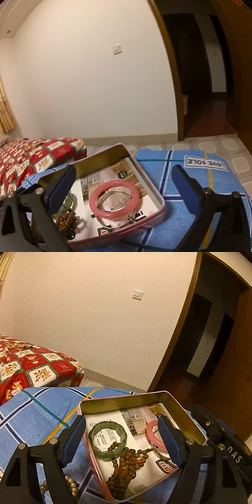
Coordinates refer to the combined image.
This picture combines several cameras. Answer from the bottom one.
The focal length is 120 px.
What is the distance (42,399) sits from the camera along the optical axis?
0.179 metres

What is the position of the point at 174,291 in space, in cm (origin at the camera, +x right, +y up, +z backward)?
(46.8, 84.3, -85.4)

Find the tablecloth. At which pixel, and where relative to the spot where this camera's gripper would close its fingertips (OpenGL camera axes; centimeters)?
[29,413], offset (-15.8, -1.3, -1.8)

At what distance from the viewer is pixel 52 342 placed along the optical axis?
1275 mm

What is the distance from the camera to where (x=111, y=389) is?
0.292 meters

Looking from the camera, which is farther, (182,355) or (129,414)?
(182,355)

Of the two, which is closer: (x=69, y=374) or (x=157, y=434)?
(x=157, y=434)

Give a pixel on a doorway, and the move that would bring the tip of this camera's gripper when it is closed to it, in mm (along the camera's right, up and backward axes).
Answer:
(203,345), offset (1901, 874, -2273)

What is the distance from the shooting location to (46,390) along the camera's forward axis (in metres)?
0.200

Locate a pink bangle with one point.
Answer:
(152,433)

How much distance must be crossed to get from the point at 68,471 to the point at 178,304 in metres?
1.298

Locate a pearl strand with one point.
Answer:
(74,489)

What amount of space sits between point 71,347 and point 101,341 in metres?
0.391

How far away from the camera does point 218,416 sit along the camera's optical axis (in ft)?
3.071

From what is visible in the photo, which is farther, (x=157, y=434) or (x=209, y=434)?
(x=157, y=434)

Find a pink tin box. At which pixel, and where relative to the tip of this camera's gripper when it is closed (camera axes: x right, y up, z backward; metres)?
(184,413), offset (0.129, -0.029, -0.096)

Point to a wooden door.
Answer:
(251, 360)

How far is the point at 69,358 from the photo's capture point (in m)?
0.487

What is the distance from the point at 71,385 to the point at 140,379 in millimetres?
991

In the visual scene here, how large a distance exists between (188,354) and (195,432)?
111.87 inches

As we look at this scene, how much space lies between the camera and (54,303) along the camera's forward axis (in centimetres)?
104.5

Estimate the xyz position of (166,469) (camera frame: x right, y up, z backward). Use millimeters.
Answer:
(70, -148, -145)

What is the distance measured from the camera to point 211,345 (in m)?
2.347
